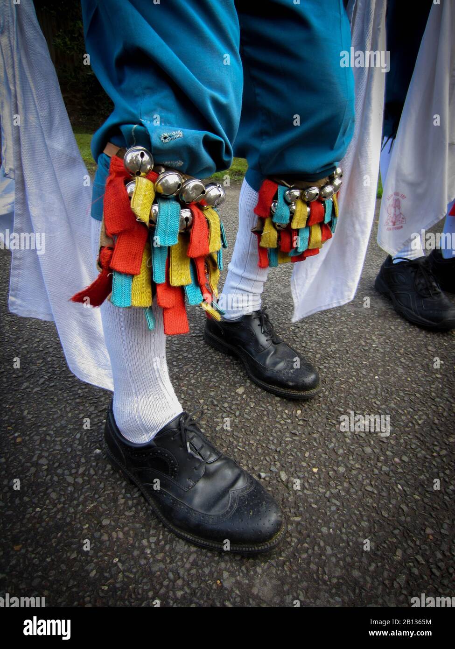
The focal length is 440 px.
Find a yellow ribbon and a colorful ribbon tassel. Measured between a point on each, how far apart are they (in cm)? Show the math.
Yellow ribbon: at (143, 282), depth ≈ 49.3 cm
Colorful ribbon tassel: at (155, 253), depth ≈ 48.5 cm
Difference across the image ≈ 3.5 cm
Depth difference = 49.3 - 48.5 = 0.8 cm
Total distance = sqrt(difference across the image^2 + depth difference^2) = sqrt(3.5^2 + 0.8^2) = 3.6 cm
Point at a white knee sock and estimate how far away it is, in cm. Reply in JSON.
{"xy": [136, 367], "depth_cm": 58.7}
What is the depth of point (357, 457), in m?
0.752
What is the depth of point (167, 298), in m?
0.499
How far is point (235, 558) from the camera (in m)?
0.604
